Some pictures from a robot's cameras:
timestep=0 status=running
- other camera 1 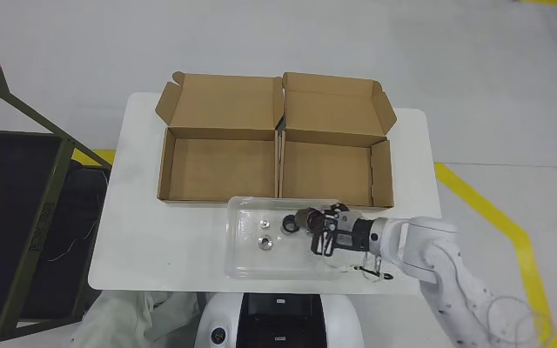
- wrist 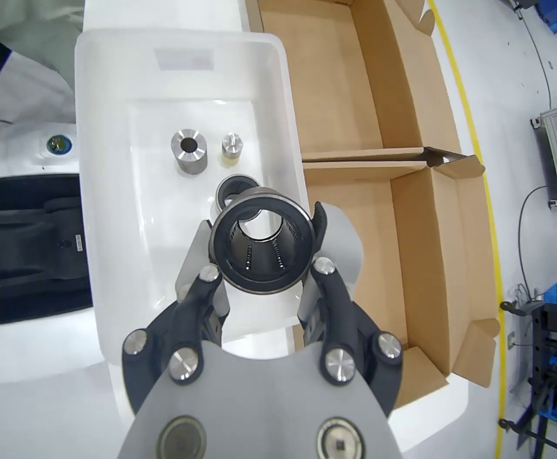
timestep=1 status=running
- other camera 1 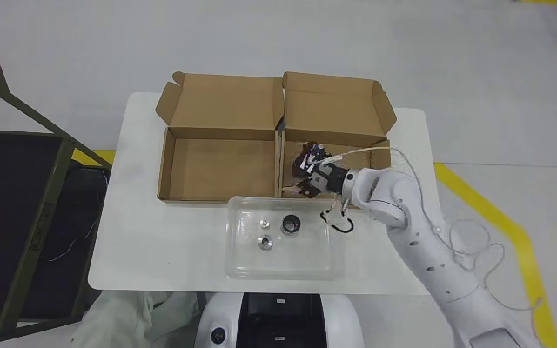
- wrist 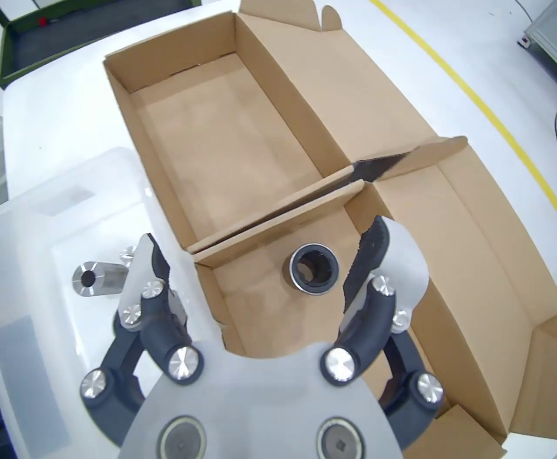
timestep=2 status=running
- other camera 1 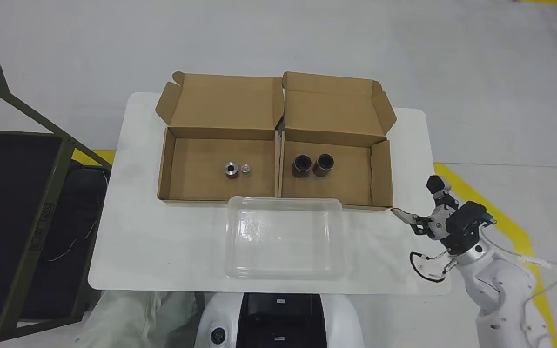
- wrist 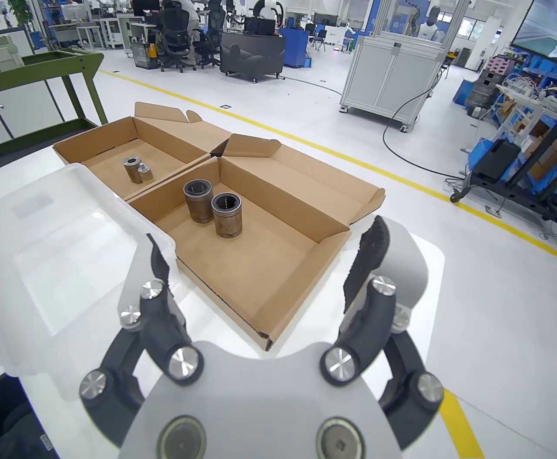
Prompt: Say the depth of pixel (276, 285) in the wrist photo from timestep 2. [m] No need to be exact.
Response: 0.34m

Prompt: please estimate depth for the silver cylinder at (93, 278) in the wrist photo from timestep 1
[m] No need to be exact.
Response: 0.22m

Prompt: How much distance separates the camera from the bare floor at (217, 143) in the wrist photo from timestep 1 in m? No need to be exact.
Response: 0.32m

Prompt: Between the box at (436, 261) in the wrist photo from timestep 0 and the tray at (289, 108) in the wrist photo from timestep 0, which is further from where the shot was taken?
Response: the box

